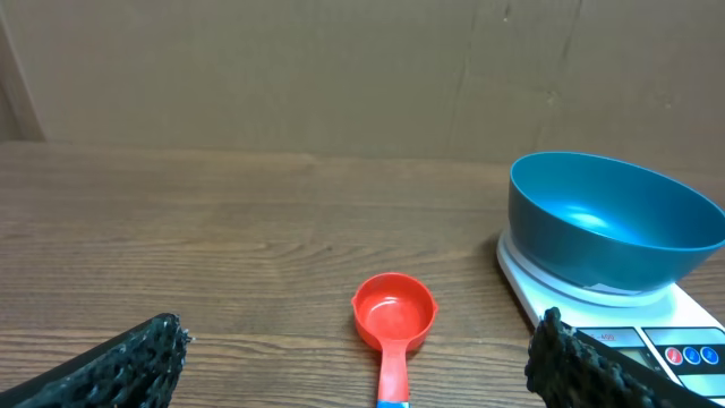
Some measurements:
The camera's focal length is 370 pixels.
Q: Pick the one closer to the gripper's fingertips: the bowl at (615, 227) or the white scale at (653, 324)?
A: The white scale
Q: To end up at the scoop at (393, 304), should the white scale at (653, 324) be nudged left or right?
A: Left
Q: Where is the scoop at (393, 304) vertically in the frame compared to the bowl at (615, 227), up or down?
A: Down
